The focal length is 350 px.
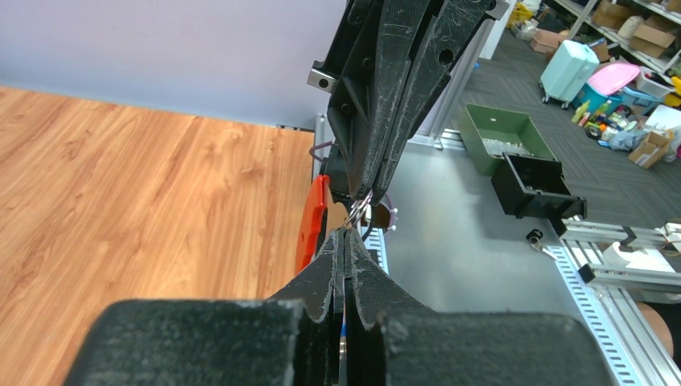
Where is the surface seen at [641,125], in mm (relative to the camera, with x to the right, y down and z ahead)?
(2537, -613, 2954)

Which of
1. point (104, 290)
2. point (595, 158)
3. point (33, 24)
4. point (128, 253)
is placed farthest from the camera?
point (595, 158)

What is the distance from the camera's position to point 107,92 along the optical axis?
77.7 centimetres

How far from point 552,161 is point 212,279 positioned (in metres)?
0.719

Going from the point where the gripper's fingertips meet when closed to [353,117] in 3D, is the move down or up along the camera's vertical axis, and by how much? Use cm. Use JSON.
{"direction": "up", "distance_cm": 6.4}

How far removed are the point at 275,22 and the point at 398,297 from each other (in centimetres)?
72.8

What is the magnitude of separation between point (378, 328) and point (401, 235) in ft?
1.954

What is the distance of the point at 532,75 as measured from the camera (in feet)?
12.246

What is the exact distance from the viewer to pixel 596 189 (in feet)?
7.865

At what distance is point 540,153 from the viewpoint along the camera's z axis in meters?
0.848

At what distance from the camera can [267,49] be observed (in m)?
0.725

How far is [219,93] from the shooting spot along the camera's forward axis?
2.592 feet

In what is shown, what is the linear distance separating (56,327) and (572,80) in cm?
384.9

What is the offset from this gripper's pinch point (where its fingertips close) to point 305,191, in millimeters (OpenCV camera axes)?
(-76, -26, 503)

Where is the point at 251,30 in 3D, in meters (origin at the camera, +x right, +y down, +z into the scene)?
(-0.191, -0.334, 0.695)

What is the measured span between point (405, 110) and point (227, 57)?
68.1cm

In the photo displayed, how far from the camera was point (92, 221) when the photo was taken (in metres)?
0.519

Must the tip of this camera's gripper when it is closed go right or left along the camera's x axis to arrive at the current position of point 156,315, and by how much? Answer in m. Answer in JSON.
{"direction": "left", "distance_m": 0.017}

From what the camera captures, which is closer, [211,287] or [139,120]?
[211,287]

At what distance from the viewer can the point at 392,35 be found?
0.538ft

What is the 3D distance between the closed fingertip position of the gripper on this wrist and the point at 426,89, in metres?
0.083

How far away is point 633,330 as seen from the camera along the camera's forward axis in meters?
0.580

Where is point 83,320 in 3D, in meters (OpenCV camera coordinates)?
(-0.324, 0.153, 0.422)

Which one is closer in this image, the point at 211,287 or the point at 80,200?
the point at 211,287

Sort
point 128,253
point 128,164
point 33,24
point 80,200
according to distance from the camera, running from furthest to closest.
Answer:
point 33,24 → point 128,164 → point 80,200 → point 128,253

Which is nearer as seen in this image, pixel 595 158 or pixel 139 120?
pixel 139 120

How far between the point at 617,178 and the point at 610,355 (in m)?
2.623
